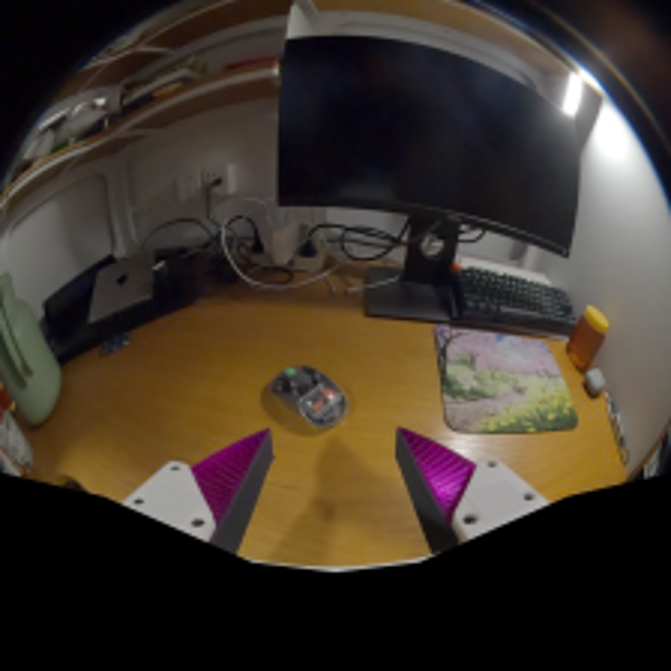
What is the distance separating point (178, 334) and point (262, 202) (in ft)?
1.301

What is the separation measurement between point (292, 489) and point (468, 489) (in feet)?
0.650

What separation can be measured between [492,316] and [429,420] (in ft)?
0.822

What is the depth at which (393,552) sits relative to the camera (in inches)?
6.83

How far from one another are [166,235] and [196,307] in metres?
0.414

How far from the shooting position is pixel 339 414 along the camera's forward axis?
28.3 cm

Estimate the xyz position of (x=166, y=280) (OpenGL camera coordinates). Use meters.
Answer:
(-0.330, 0.106, -0.424)

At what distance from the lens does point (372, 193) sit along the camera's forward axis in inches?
13.52

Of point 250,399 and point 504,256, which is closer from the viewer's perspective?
point 250,399

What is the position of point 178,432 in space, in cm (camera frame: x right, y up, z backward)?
(-19.1, -11.9, -25.9)

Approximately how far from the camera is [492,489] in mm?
75

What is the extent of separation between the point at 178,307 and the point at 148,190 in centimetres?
49.1

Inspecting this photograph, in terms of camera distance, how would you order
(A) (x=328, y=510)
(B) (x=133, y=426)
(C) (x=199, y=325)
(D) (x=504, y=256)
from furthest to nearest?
(D) (x=504, y=256) > (C) (x=199, y=325) > (B) (x=133, y=426) > (A) (x=328, y=510)

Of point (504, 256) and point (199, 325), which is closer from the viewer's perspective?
point (199, 325)

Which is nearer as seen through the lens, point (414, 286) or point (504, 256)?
point (414, 286)

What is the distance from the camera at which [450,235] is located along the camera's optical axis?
0.457m

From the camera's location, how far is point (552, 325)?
41.3 cm

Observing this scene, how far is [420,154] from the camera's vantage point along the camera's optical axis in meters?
0.297

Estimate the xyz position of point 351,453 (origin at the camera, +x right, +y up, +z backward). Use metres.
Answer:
(0.017, -0.128, -0.261)

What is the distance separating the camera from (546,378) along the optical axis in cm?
33.7

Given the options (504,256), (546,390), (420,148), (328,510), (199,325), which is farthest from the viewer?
(504,256)

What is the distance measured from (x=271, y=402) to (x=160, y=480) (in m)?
0.231

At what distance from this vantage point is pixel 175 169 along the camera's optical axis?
520mm
